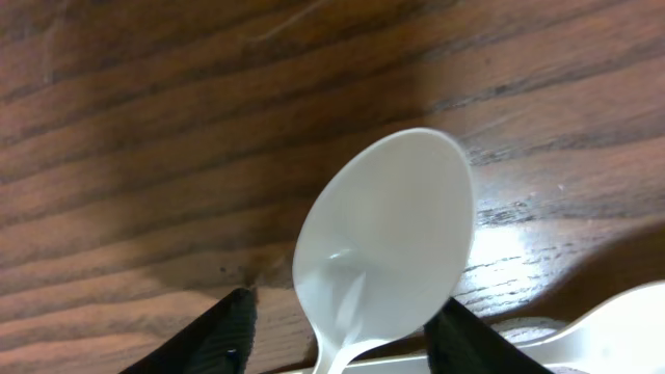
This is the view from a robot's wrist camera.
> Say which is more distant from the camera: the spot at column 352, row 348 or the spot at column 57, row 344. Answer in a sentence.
Comparing the spot at column 57, row 344 and the spot at column 352, row 348, the more distant object is the spot at column 57, row 344.
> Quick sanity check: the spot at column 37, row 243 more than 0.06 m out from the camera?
yes
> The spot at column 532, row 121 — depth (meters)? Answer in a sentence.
Judging by eye, the spot at column 532, row 121 is 0.072 m from the camera.
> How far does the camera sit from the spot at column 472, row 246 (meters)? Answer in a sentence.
The z-distance from the camera to the spot at column 472, row 246 is 0.085 m.
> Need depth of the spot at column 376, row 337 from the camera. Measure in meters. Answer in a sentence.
The picture puts the spot at column 376, row 337 at a depth of 0.088 m.
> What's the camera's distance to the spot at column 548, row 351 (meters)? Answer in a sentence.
The range from the camera to the spot at column 548, row 351 is 0.087 m.
